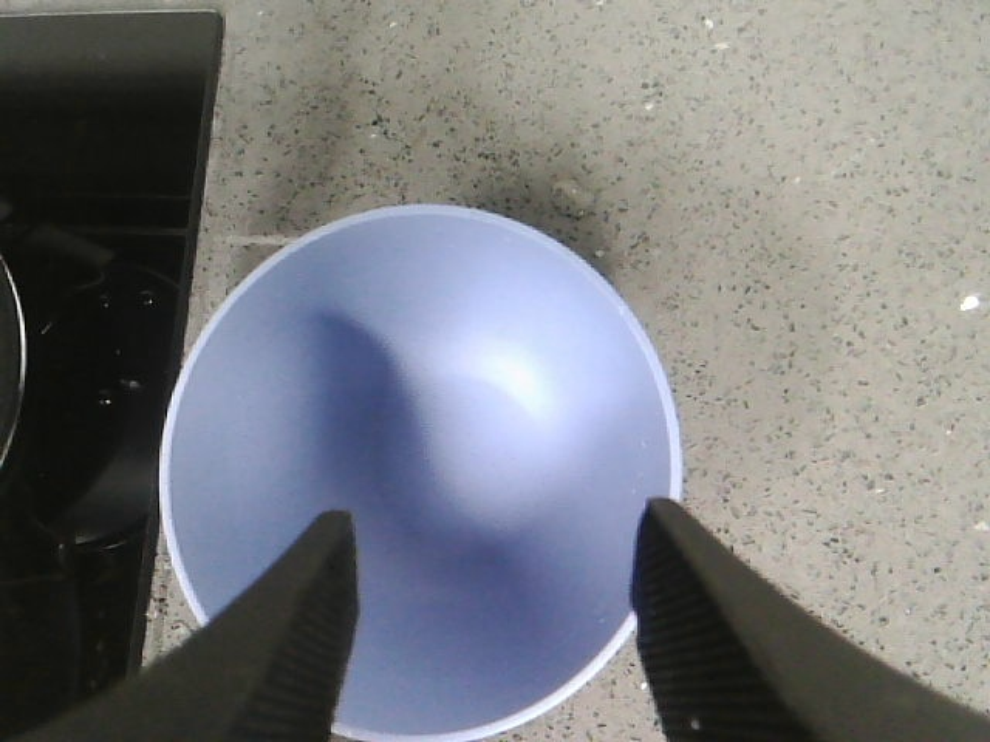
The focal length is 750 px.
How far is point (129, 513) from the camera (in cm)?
29.4
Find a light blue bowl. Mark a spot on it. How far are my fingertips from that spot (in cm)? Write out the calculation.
Where the fingertips would meet: at (505, 560), depth: about 11.7 cm
Light blue bowl: at (427, 371), depth: about 27.9 cm
Forward = object depth - fingertip depth = 27.9 - 11.7 = 16.2 cm
Right of the fingertips: about -2.8 cm
Down from the fingertips: about -2.6 cm
Total distance = sqrt(forward^2 + right^2 + down^2) = sqrt(16.2^2 + (-2.8)^2 + (-2.6)^2) = 16.6 cm
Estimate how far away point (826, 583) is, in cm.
26.0
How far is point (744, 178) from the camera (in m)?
0.288
